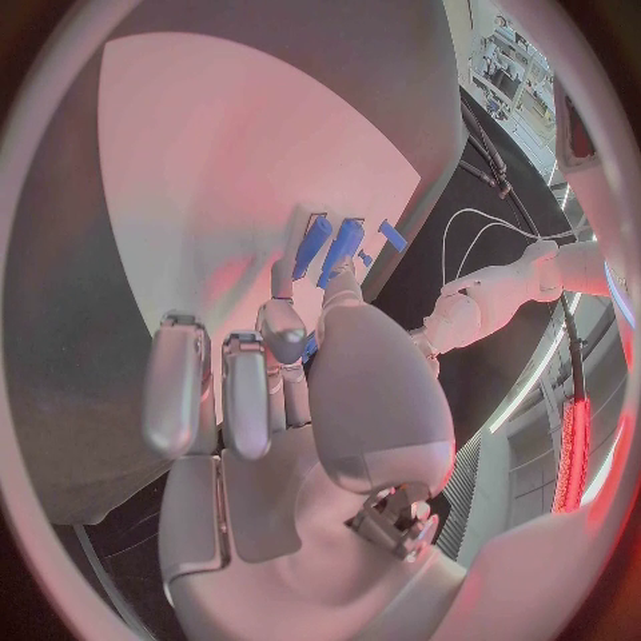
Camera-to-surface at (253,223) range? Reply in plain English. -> The surface at (253,223) has a depth from the camera of 10.2 cm.
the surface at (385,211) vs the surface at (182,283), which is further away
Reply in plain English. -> Of the surface at (385,211) and the surface at (182,283), the one sitting further away is the surface at (385,211).
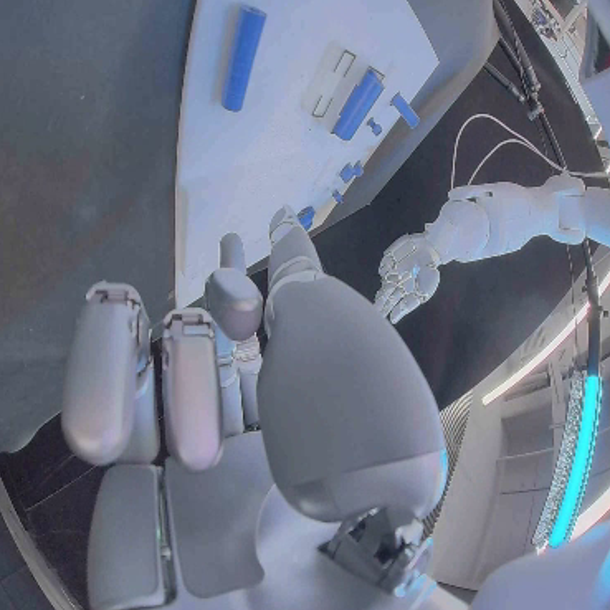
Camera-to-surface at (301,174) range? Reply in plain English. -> The surface at (301,174) has a depth from the camera of 27.1 cm.
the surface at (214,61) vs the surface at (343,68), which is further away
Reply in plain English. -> Of the surface at (214,61) and the surface at (343,68), the one sitting further away is the surface at (343,68).
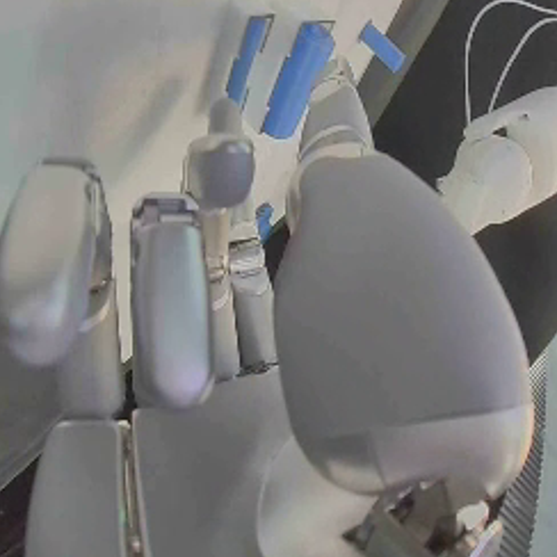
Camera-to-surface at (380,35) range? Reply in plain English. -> The surface at (380,35) has a depth from the camera of 21.6 cm.
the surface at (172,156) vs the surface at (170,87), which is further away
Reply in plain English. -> Of the surface at (172,156) and the surface at (170,87), the one sitting further away is the surface at (172,156).
